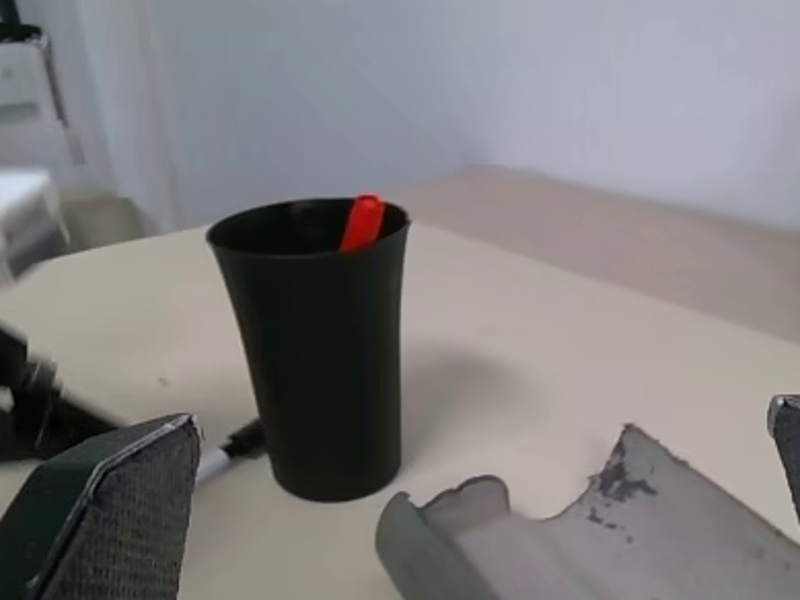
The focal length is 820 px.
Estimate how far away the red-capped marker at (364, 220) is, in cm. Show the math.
True size ~ 1.9 cm
Edges: (357, 247), (372, 196)
Apparent size = sqrt((372 - 357)**2 + (247 - 196)**2) = 53 px
Distance = focal length * true size / apparent size = 820 * 1.9 / 53 = 29.4 cm
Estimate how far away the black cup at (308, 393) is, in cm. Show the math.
True size ~ 12.6 cm
Edges: (308, 202), (308, 498)
Apparent size = 498 - 202 = 296 px
Distance = focal length * true size / apparent size = 820 * 12.6 / 296 = 34.9 cm
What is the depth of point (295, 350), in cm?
30.3
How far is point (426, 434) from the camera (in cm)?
38.1
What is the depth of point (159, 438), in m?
0.09
